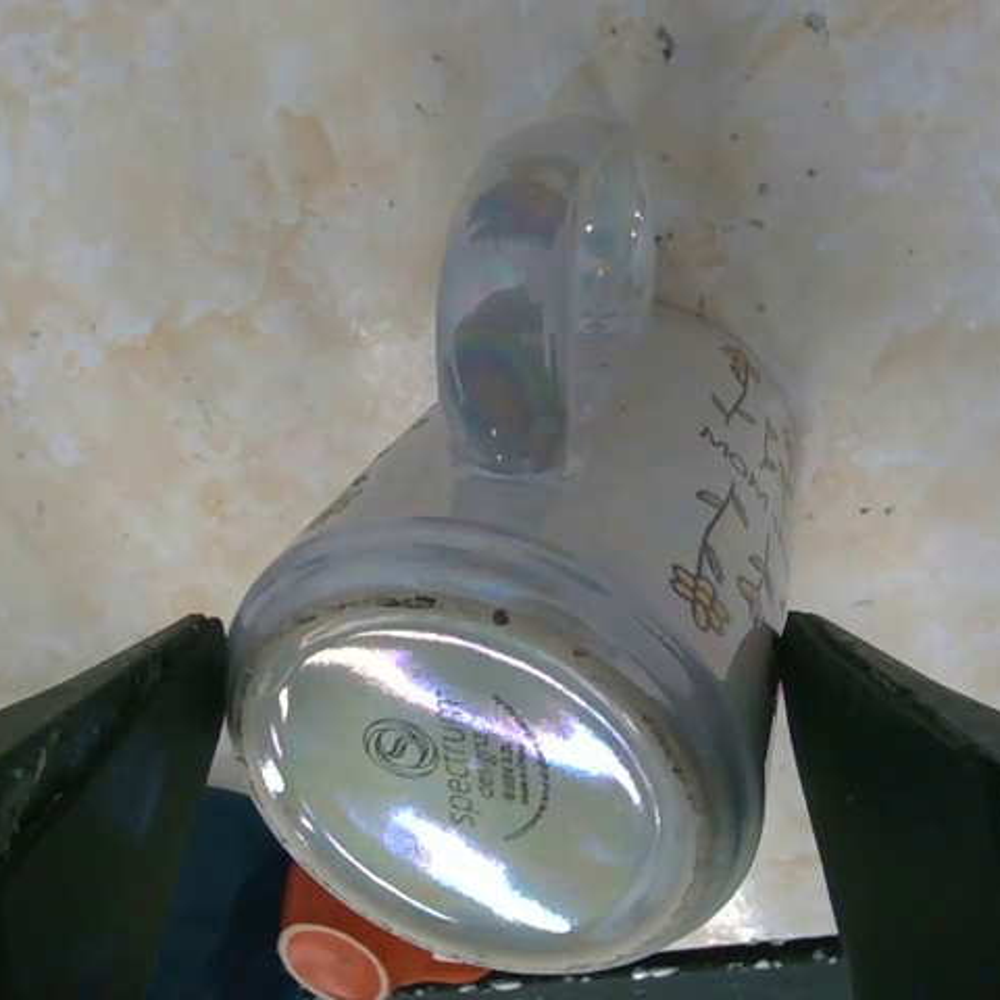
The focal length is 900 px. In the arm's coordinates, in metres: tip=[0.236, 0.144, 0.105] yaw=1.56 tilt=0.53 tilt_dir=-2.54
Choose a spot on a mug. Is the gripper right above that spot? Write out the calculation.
Mug: pixel (501, 634)
Going straight down, the gripper lands at: (505, 630)
Offset right in the image ~ 0.011 m
Offset up in the image ~ 0.020 m
Image right, in the arm's axes = (cos(yaw), sin(yaw)) = (cos(1.56), sin(1.56)) = (0.011, 1.000)
Image up, in the arm's axes = (-sin(yaw), cos(yaw)) = (-1.000, 0.011)
Move = offset right * image right + offset up * image up = 0.011 * (0.011, 1.000) + 0.020 * (-1.000, 0.011) = (-0.020, 0.011) m
New position = tip + move = (0.236, 0.144) + (-0.020, 0.011) = (0.216, 0.155) m
Distance to move = sqrt((-0.020)**2 + 0.011**2) = 0.023 m
Lined up (within 0.02 m)? 0.023 >= 0.02, so no
